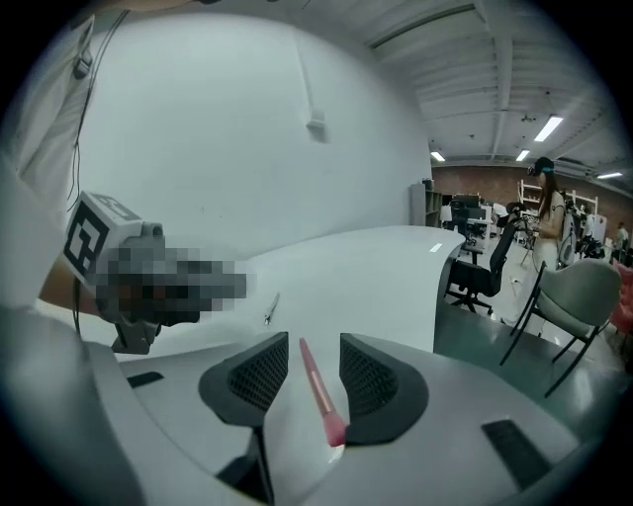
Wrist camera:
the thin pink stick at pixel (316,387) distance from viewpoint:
12 cm
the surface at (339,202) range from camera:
75 cm
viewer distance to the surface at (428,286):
23 cm
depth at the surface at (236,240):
52 cm
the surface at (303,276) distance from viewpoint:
35 cm
